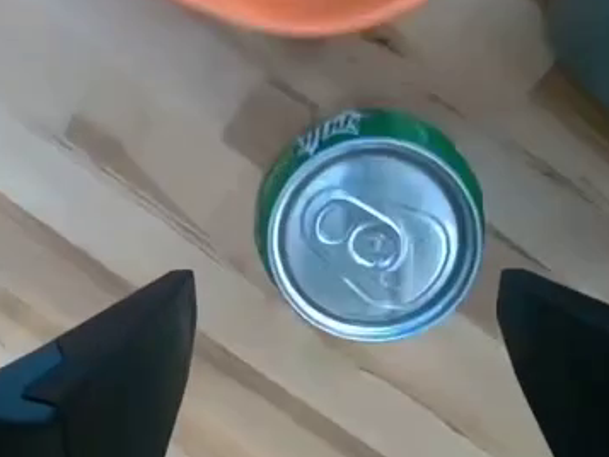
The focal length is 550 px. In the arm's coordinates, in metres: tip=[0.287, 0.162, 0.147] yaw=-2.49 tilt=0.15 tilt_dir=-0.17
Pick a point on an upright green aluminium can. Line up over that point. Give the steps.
Upright green aluminium can: pixel (372, 237)
Where the gripper would land: (357, 237)
Error right in the picture ≈ 0.004 m
Error up in the picture ≈ 0.001 m
Picture right, in the arm's axes = (cos(yaw), sin(yaw)) = (cos(-2.49), sin(-2.49)) = (-0.795, -0.606)
Picture up, in the arm's axes = (-sin(yaw), cos(yaw)) = (0.606, -0.795)
Move = error right * picture right + error up * picture up = 0.004 * (-0.795, -0.606) + 0.001 * (0.606, -0.795) = (-0.003, -0.003) m
Goal = tip + move = (0.287, 0.162) + (-0.003, -0.003) = (0.284, 0.159) m
Length of the move = sqrt((-0.003)^2 + (-0.003)^2) = 0.004 m
Lined up to begin with (within 0.02 m)? 0.004 < 0.02, so yes
